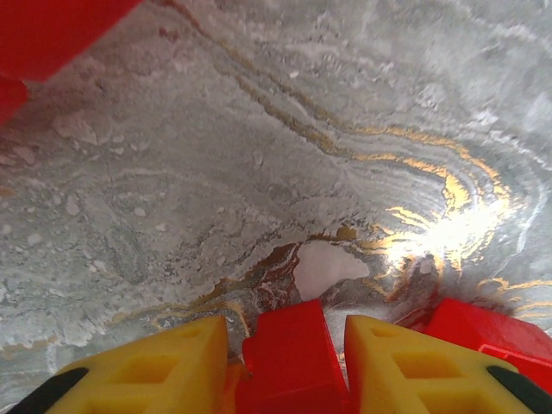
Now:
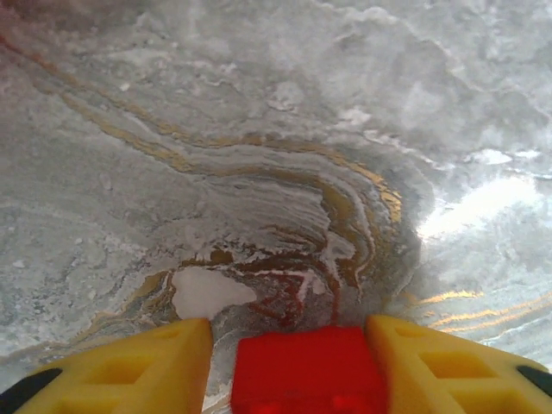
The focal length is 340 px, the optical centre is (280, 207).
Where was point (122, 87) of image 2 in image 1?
[291, 75]
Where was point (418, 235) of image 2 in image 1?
[519, 227]
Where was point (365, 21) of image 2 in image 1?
[509, 36]
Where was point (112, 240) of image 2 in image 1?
[251, 211]
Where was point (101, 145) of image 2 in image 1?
[261, 124]
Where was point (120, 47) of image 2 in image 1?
[297, 39]
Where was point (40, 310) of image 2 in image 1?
[170, 272]
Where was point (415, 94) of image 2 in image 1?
[539, 102]
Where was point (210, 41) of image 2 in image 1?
[376, 42]
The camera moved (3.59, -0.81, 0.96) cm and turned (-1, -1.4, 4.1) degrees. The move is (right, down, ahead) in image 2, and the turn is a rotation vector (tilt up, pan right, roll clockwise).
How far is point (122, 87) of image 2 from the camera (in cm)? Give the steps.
In image 1: (291, 75)
Lens distortion: small
Corrected for the turn = (291, 75) rotated by (1, 1.4, -4.1) degrees = (290, 67)
Shift in x = 290 − 122 = 168 px
Pixels from centre = 290 − 280 = 10 px
Depth = (focal length × move right − pixels from centre × move ahead) / shift = (340 × 3.59 − 10 × 0.96) / 168 = (1220.6 − 9.6) / 168 = 1211 / 168 = 7.2 cm
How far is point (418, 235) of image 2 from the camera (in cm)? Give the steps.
In image 1: (519, 227)
Lens distortion: small
Corrected for the turn = (519, 227) rotated by (1, 1.4, -4.1) degrees = (532, 204)
Shift in x = 532 − 418 = 114 px
Pixels from centre = 532 − 280 = 252 px
Depth = (focal length × move right − pixels from centre × move ahead) / shift = (340 × 3.59 − 252 × 0.96) / 114 = (1220.6 − 241.92) / 114 = 978.68 / 114 = 8.6 cm
